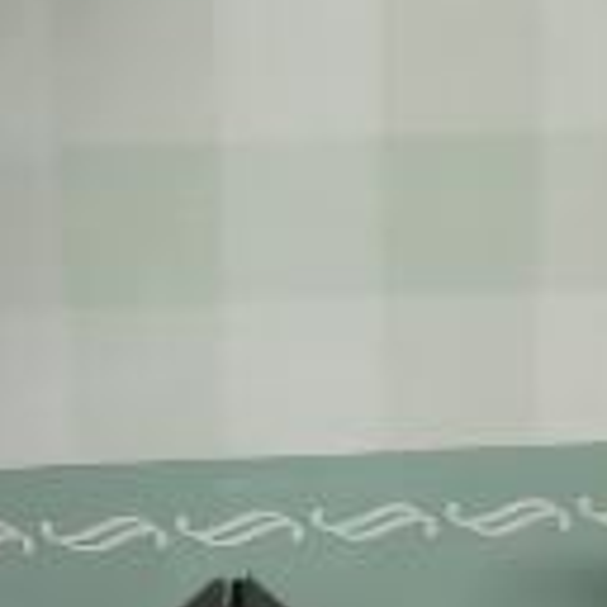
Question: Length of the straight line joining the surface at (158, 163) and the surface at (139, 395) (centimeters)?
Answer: 6.2 centimeters

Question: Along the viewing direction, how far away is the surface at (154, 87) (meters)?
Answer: It's about 0.285 meters away.

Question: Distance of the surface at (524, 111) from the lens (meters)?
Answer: Approximately 0.296 meters.

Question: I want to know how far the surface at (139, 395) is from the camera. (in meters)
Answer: The surface at (139, 395) sits about 0.290 meters away.

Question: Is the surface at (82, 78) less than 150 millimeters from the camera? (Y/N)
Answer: N.

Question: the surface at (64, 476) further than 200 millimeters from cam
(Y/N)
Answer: Y.

